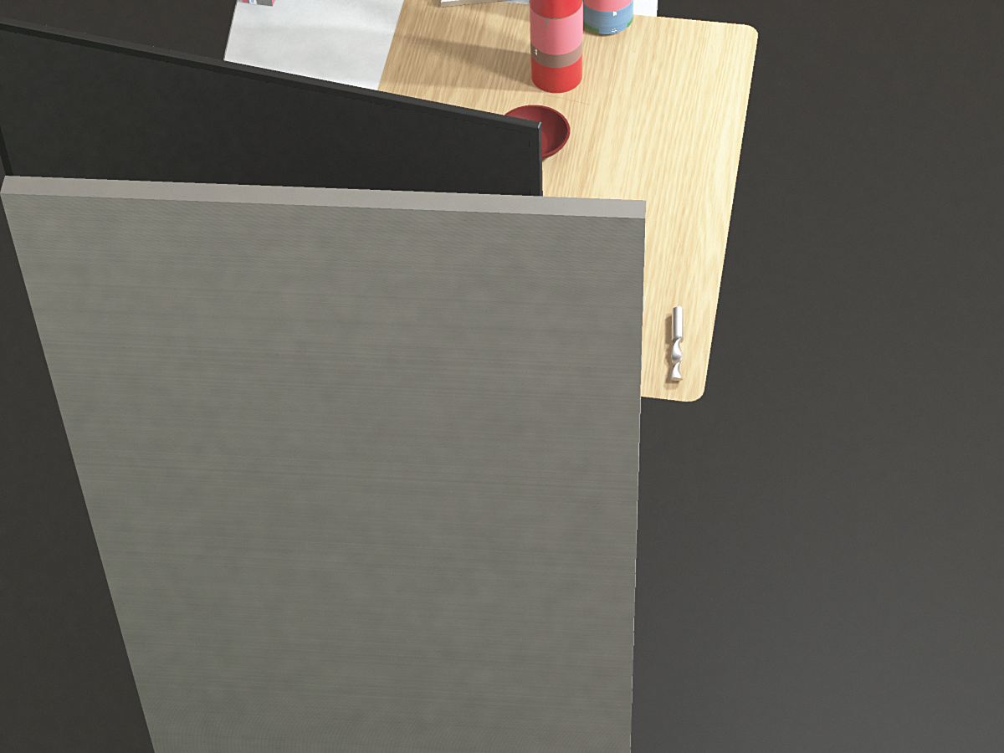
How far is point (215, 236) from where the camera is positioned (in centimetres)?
194.1

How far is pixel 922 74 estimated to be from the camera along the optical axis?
149.09 inches

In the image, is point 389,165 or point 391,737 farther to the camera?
point 391,737

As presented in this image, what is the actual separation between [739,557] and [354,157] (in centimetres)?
126.7

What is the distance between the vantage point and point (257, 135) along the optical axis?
6.945ft

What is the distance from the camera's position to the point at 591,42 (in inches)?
109.23

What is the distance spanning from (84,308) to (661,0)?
6.796ft

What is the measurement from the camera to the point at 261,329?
2.029 metres

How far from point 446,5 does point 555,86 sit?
0.652 feet

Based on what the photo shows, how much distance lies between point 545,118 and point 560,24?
10.9 cm

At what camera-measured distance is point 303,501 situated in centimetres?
222.0

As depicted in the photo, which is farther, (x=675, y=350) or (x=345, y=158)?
(x=675, y=350)

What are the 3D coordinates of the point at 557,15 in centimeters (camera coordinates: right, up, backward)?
(6.2, 40.4, -262.9)

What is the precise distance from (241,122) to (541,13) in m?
0.619

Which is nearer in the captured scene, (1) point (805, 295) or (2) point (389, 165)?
(2) point (389, 165)

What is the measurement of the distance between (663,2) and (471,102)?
1.273 metres

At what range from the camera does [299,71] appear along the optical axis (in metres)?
2.757

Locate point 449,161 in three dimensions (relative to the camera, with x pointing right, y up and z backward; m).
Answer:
(-0.046, 0.189, -2.067)

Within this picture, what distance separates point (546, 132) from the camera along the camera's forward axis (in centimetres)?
267.5

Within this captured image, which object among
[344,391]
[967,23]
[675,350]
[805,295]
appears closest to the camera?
[344,391]

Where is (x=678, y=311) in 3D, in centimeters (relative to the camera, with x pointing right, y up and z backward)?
(18.7, 6.9, -248.7)

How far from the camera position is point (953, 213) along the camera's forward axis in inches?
141.40

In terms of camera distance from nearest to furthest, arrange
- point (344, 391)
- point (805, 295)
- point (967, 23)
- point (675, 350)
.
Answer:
point (344, 391) < point (675, 350) < point (805, 295) < point (967, 23)
